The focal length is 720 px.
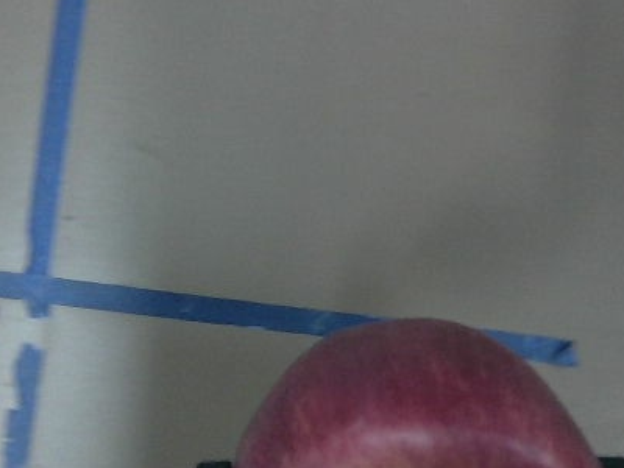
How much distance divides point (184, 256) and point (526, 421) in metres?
0.17

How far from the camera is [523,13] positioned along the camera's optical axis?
261 mm

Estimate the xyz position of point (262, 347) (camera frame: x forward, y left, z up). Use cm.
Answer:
(27.5, 1.8, -4.3)

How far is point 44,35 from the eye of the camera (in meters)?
0.26

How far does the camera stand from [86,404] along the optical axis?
0.28 metres

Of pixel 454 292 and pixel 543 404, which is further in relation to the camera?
pixel 454 292

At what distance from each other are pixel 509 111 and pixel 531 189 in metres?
0.03

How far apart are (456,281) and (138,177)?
0.12 m

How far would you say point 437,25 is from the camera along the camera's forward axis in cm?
26.1

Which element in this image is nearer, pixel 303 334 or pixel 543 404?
pixel 543 404

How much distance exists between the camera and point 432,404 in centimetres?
13.4

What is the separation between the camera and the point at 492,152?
0.875ft

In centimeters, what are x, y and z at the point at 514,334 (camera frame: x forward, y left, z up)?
(27.5, -7.8, -3.9)

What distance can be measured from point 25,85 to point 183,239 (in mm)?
78

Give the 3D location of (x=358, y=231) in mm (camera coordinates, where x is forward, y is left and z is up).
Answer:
(270, -17, 1)

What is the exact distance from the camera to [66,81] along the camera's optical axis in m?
0.26

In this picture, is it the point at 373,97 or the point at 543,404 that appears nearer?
the point at 543,404

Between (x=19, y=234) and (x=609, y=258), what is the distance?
0.723 feet

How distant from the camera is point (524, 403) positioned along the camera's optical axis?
13.8cm

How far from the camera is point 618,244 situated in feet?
0.89

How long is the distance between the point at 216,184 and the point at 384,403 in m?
0.15
